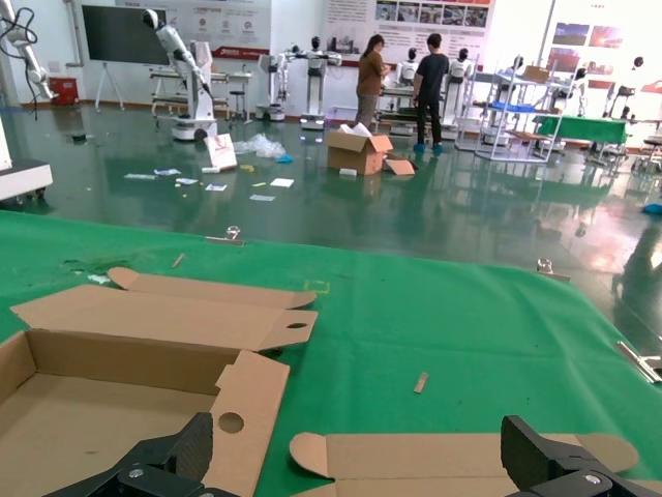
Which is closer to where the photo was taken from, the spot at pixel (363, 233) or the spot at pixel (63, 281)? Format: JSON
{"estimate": "spot at pixel (63, 281)"}
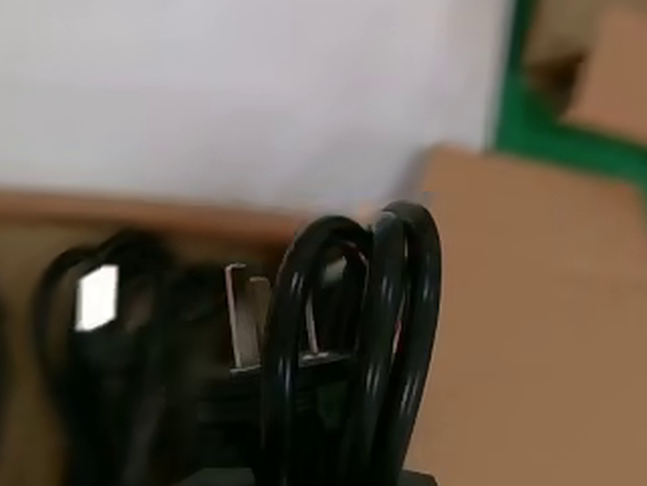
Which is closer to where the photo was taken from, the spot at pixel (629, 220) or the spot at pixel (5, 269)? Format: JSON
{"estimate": "spot at pixel (5, 269)"}
